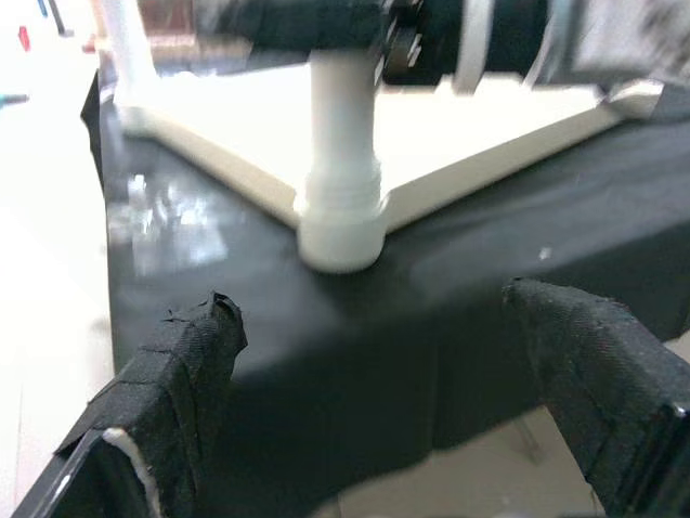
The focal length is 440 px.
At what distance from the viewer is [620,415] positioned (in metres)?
0.067

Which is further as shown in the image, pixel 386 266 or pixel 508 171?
pixel 508 171

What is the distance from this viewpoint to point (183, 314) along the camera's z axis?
3.42 inches

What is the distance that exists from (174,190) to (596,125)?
0.355m

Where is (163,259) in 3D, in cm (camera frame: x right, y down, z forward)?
(-9.1, 0.0, 22.0)

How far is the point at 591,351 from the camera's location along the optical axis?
74mm

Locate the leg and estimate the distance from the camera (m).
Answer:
(342, 129), 0.199 m

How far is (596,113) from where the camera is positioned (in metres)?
0.385

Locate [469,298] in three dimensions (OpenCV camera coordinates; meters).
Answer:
(0.056, 0.018, 0.198)

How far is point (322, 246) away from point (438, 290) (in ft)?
0.194

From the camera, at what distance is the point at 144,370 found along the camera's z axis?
0.069 metres

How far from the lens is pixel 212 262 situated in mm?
217

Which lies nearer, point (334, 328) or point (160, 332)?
point (160, 332)

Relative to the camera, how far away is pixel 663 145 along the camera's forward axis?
1.171ft

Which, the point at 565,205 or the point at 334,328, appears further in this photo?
the point at 565,205

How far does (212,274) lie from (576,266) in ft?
0.592

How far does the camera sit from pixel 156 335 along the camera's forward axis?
0.078 metres

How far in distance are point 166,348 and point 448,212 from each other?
209mm
